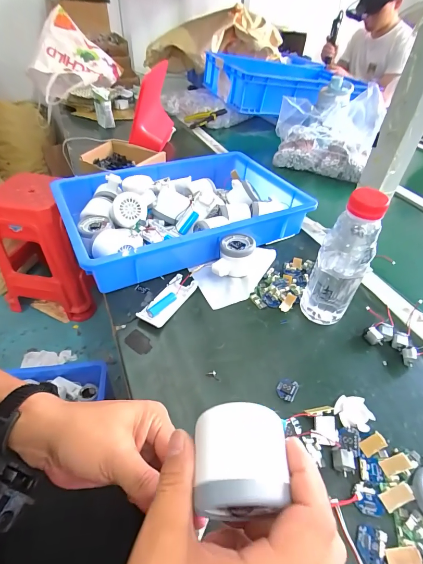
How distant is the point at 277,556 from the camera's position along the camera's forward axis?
0.140 meters

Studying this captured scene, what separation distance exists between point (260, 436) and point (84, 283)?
3.878ft

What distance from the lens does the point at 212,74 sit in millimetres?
1174

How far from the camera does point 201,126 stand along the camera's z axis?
1.073 meters

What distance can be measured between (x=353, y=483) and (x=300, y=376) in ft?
0.393

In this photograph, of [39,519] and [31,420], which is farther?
[39,519]

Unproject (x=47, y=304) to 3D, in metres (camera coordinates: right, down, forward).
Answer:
(-0.729, 0.101, 1.349)

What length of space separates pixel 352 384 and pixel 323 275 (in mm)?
143

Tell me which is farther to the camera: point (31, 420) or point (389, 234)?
point (389, 234)

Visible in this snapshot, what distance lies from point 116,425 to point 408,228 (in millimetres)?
756

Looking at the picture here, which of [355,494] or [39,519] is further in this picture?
[39,519]

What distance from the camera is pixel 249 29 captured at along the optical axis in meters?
1.274

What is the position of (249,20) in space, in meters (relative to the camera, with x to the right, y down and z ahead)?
(0.159, -1.089, 1.261)

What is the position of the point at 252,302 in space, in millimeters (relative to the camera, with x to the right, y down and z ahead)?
(65, 32, 475)

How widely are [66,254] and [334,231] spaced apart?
1.001 metres

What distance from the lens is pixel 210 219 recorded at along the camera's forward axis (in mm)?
532

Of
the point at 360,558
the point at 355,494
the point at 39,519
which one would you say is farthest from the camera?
the point at 39,519

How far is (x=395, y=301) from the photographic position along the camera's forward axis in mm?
484

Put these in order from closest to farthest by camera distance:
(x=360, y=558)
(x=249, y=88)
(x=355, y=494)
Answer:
(x=360, y=558) → (x=355, y=494) → (x=249, y=88)

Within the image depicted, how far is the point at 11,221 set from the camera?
3.503ft

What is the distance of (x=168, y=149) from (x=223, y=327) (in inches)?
28.52

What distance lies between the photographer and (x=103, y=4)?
1.337m

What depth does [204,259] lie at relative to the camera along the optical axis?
0.522 meters
